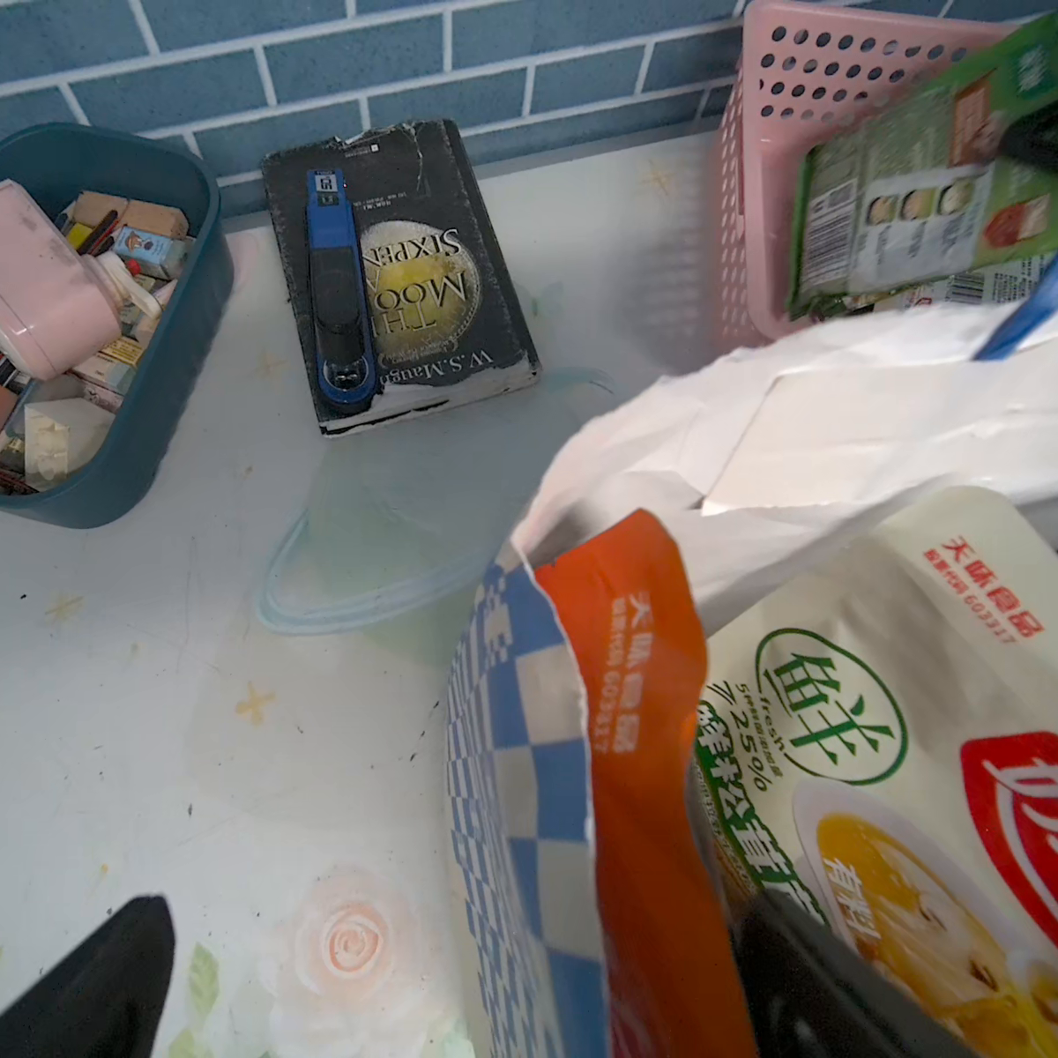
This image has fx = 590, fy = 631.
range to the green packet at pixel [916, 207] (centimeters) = 35
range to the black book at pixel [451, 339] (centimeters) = 39
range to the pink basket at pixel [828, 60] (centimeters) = 40
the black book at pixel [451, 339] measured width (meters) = 0.15
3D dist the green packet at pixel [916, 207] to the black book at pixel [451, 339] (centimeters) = 28
